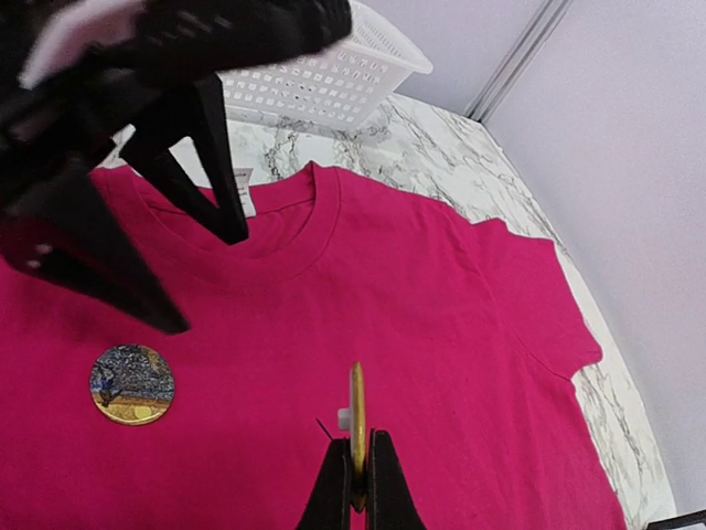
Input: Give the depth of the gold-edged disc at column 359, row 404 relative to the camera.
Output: Looking through the camera, the gold-edged disc at column 359, row 404 is about 8.7 cm away.
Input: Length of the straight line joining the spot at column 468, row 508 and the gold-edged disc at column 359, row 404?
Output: The straight-line distance between the spot at column 468, row 508 and the gold-edged disc at column 359, row 404 is 17.2 cm.
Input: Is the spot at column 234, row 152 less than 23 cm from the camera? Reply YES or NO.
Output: NO.
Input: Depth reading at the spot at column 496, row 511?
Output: The spot at column 496, row 511 lies at roughly 19.5 cm from the camera.
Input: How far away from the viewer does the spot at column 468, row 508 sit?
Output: The z-distance from the camera to the spot at column 468, row 508 is 19.1 cm.
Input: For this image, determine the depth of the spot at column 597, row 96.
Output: In camera coordinates, the spot at column 597, row 96 has a depth of 43.9 cm.
